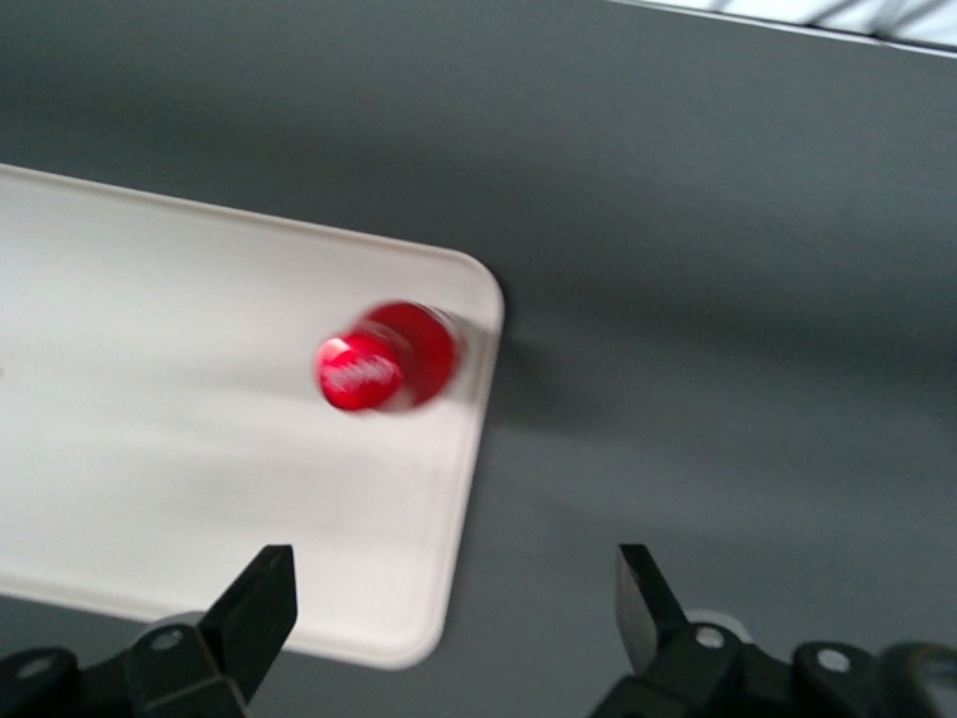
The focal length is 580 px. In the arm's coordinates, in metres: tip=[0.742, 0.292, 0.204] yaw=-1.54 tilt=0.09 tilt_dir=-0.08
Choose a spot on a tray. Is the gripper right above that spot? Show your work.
Tray: pixel (476, 322)
Going straight down, the gripper lands at: (469, 430)
Offset right in the picture ≈ 0.006 m
Offset up in the picture ≈ 0.068 m
Picture right, in the arm's axes = (cos(yaw), sin(yaw)) = (cos(-1.54), sin(-1.54)) = (0.031, -1.000)
Picture up, in the arm's axes = (-sin(yaw), cos(yaw)) = (1.000, 0.031)
Move = offset right × picture right + offset up × picture up = 0.006 × (0.031, -1.000) + 0.068 × (1.000, 0.031) = (0.068, -0.004) m
Goal = tip + move = (0.742, 0.292) + (0.068, -0.004) = (0.810, 0.288) m
Length of the move = √(0.068² + (-0.004)²) = 0.068 m
Lined up (within 0.02 m)? 0.068 ≥ 0.02, so no
